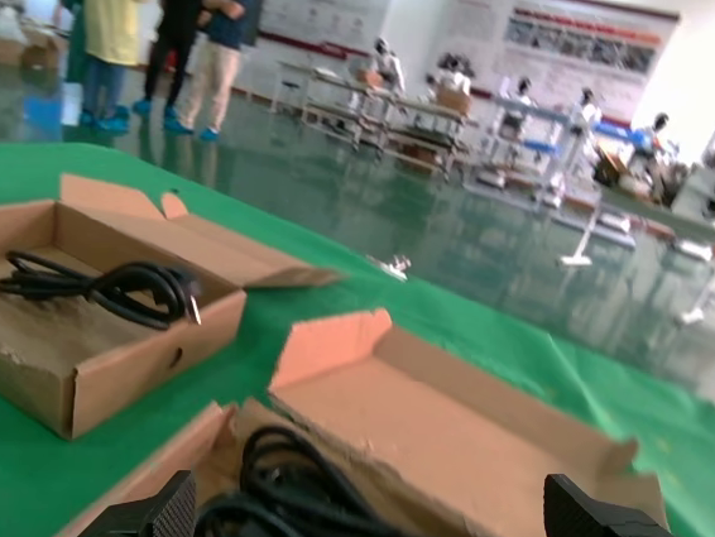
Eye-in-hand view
Query: Could you check which is nearer to the camera, pixel 505,439 or pixel 508,176? Tell me briefly.
Result: Of pixel 505,439 and pixel 508,176, the one in front from the camera's view is pixel 505,439.
Query: How far is pixel 638,18 from where the picture was taken? Answer in feet. Tell me briefly.
Result: From where the picture was taken, pixel 638,18 is about 12.7 feet away.
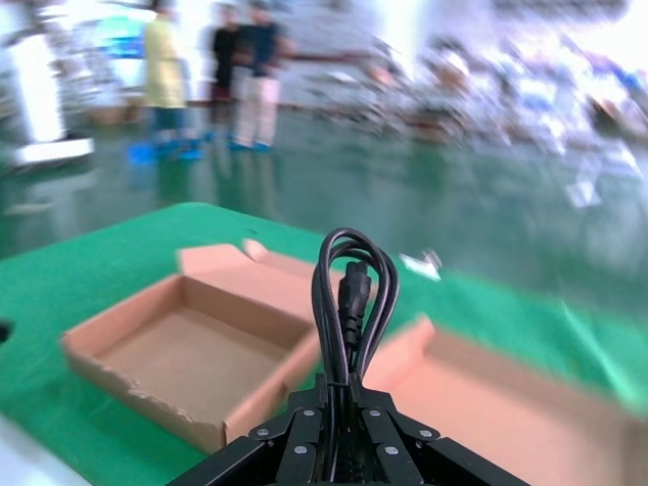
Query: Could you check which is nearer to the camera, pixel 120,17 or pixel 383,356? Tell me briefly.
Result: Of pixel 120,17 and pixel 383,356, the one in front from the camera's view is pixel 383,356.
Query: How far is pixel 114,469 from where the picture was taken? Answer in feet. Tell me briefly.
Result: From where the picture was taken, pixel 114,469 is about 1.2 feet away.
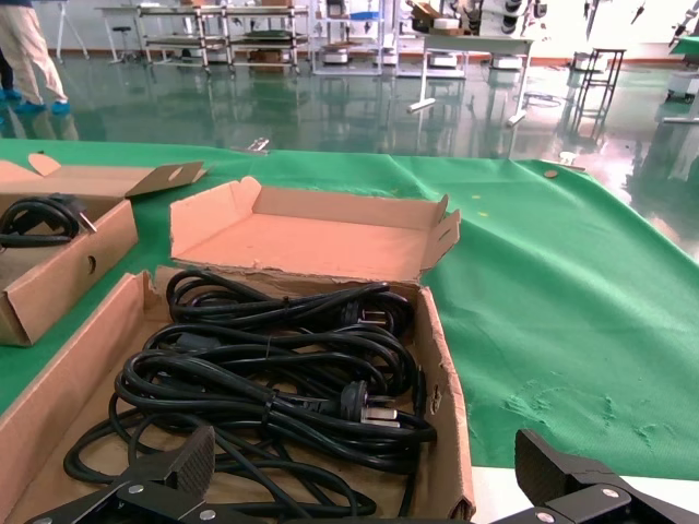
Query: Could you check which is nearer to the camera, pixel 247,123 or pixel 461,247? Tell me briefly.
Result: Of pixel 247,123 and pixel 461,247, the one in front from the camera's view is pixel 461,247.
Query: How far is pixel 326,238 from where the picture was taken? Answer in feet. Tell me briefly.
Result: From where the picture was taken, pixel 326,238 is about 1.5 feet away.
